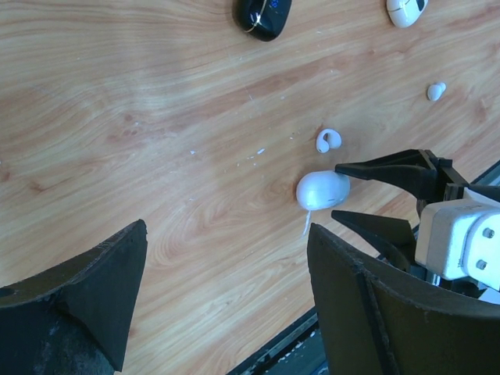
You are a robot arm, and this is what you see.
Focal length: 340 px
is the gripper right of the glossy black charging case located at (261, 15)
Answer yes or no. No
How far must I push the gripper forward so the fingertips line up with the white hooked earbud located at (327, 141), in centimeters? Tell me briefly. 18.4cm ahead.
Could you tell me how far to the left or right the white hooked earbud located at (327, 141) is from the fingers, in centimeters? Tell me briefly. Estimate: 10.4cm to the right.
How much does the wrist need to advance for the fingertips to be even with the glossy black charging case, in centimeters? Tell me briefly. 19.0cm ahead.
